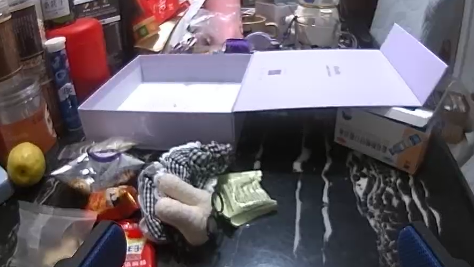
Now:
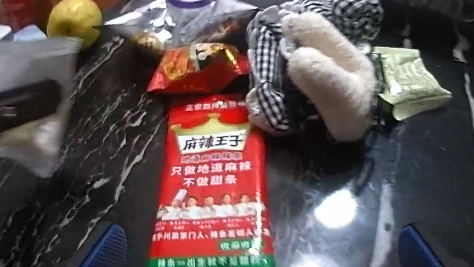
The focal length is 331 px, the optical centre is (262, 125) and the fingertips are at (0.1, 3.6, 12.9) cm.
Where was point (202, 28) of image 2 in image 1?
[112, 176]
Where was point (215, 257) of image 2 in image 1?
out of view
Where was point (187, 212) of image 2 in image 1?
out of view
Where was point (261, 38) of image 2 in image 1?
[145, 187]
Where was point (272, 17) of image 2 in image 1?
[151, 171]
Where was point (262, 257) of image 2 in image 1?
out of view
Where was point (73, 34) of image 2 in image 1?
[27, 174]
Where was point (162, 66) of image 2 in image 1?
[91, 204]
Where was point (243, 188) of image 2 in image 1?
out of view
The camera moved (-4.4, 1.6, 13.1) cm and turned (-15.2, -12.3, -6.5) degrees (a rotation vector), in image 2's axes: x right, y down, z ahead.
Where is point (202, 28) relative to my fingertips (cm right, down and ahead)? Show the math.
Match in image 1: (112, 176)
Lens distortion: too large to triangulate
Depth by eye ~ 21.6 cm
Right of the camera ~ -4.1 cm
Down from the camera ~ -6.6 cm
From the fingertips = (right, down, depth) - fingertips = (-4.1, -6.6, 21.6) - (0.1, 3.6, 12.9) = (-4.2, -10.2, 8.7) cm
Between the fingers? no
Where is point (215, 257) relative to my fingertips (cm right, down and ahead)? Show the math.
Match in image 1: out of view, so can't triangulate
Depth by eye ~ 12.9 cm
Right of the camera ~ -1.9 cm
Down from the camera ~ 5.5 cm
From the fingertips = (right, down, depth) - fingertips = (-1.9, 5.5, 12.9) - (0.1, 3.6, 12.9) = (-2.0, 1.9, 0.0) cm
Between the fingers? maybe
